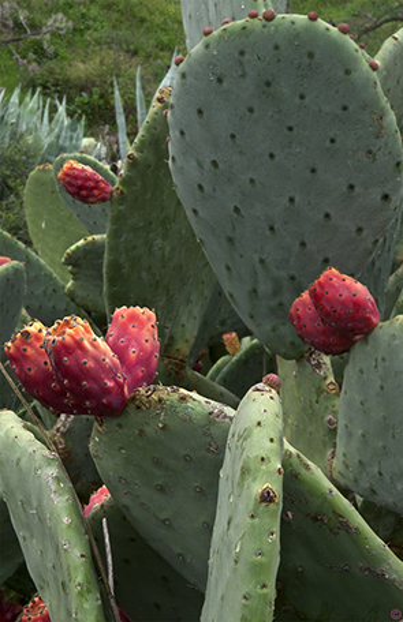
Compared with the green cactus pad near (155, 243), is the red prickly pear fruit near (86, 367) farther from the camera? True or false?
false

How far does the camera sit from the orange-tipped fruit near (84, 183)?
approximately 107.5 cm

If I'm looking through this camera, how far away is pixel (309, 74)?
approximately 85.0 cm

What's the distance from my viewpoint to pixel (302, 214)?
approximately 91.2 cm

